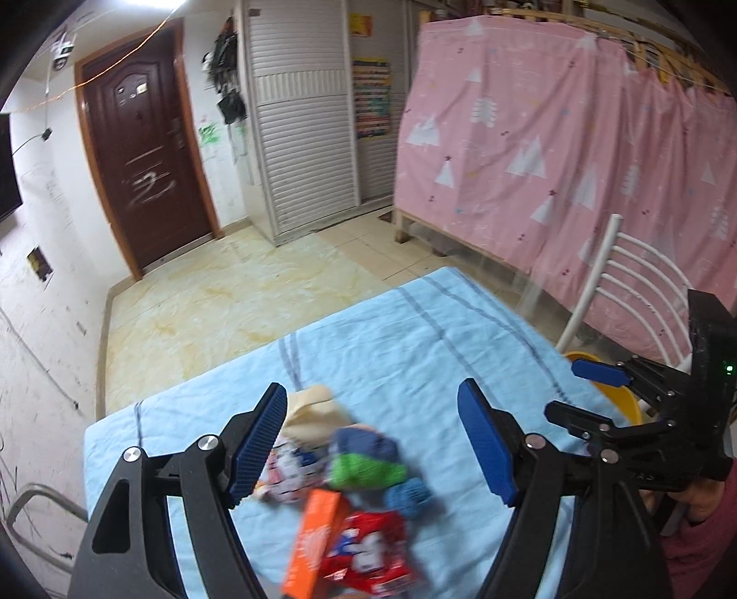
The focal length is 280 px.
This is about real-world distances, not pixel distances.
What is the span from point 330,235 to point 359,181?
1.762 ft

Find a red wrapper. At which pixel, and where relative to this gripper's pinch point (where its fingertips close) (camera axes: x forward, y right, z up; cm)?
(369,553), offset (0.2, -0.1, -11.8)

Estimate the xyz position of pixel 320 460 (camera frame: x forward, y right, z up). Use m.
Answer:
(0.186, -0.037, -0.107)

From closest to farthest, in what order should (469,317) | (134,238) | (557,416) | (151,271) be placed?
1. (557,416)
2. (469,317)
3. (134,238)
4. (151,271)

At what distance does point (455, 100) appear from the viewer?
3.618ft

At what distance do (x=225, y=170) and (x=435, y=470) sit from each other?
2.424 meters

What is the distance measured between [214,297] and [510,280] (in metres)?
1.692

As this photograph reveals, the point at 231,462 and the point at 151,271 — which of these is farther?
the point at 151,271

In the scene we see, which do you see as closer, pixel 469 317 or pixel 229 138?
pixel 469 317

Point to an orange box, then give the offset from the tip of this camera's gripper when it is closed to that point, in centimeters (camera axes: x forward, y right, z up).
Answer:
(313,539), offset (1.6, -3.9, -12.1)

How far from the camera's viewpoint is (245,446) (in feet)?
0.238

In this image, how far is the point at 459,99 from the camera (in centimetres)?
108.2

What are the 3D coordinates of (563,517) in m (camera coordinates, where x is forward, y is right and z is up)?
(0.151, 0.165, -0.174)

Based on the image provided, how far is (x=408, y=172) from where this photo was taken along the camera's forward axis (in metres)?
1.503

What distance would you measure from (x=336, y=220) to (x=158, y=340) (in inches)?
60.94

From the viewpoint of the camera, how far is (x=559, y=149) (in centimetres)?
86.7

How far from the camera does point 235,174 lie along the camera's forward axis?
1927 millimetres

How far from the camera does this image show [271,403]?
0.097 m

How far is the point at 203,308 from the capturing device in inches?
58.52
